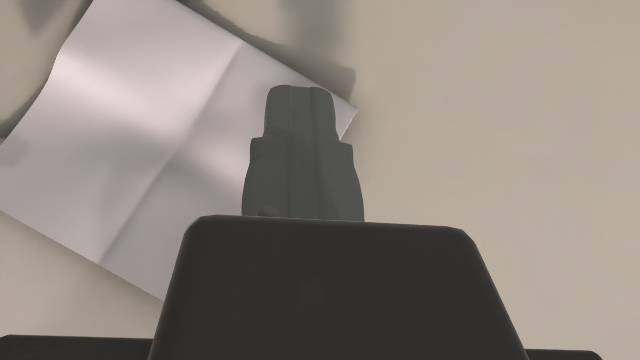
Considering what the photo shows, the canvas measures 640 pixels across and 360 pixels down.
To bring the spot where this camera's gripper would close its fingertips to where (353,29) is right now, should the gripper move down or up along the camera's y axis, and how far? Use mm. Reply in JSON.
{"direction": "up", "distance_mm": 40}

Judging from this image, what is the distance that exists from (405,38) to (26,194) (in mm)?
165

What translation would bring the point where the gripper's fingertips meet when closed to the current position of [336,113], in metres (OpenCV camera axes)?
(0.014, -0.002, 0.028)

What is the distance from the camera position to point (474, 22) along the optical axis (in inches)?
8.40

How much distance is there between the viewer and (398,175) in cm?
21.0

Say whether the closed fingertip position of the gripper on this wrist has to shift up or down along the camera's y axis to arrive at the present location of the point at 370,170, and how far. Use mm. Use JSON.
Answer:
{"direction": "down", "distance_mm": 21}

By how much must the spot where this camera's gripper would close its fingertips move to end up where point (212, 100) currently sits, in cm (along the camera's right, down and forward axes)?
(-3.7, -0.8, 3.3)

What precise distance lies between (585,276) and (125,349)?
216 millimetres

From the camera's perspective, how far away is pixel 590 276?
21.9cm

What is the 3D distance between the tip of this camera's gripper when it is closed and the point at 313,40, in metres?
0.053

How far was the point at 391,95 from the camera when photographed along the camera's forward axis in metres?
0.210

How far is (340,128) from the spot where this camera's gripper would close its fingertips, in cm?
3.2

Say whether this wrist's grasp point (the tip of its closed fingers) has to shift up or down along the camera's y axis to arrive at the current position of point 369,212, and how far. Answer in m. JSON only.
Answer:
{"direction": "down", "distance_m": 0.039}

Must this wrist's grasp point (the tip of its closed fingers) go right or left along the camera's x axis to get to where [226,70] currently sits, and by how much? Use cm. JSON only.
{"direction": "left", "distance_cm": 3.1}

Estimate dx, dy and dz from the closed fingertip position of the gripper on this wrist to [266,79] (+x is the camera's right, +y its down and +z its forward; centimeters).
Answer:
(-1.5, -1.6, 3.0)

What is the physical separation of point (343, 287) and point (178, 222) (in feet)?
0.517

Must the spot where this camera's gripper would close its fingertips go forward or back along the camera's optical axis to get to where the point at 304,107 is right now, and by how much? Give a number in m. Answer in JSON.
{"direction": "back", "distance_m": 0.018}

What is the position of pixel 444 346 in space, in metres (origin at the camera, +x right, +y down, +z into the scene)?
(0.010, 0.014, 0.039)

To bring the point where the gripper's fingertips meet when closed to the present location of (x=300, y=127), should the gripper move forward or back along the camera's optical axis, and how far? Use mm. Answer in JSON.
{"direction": "back", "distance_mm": 29}

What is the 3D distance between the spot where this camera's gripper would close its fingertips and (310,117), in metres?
0.025
